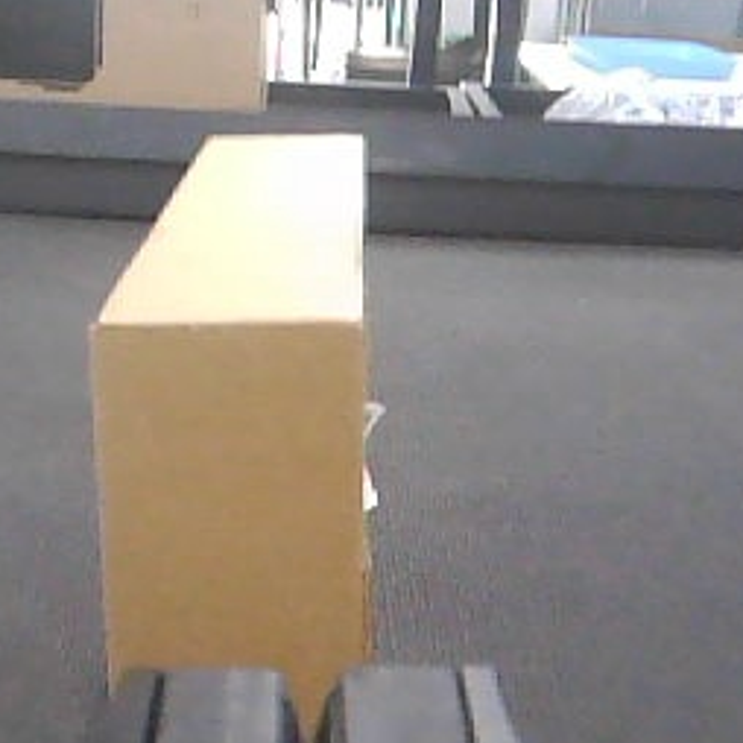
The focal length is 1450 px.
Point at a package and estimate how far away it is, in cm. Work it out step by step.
Pixel: (235, 416)
Edge pixels: (95, 434), (370, 434)
Size in the image = 370 - 95 = 275 px
True size ≈ 6.0 cm
Depth = focal length × true size / size in the image = 1450 × 6.0 / 275 = 31.6 cm
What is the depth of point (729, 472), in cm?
61.8
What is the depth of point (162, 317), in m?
0.289
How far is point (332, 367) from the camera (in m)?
0.286
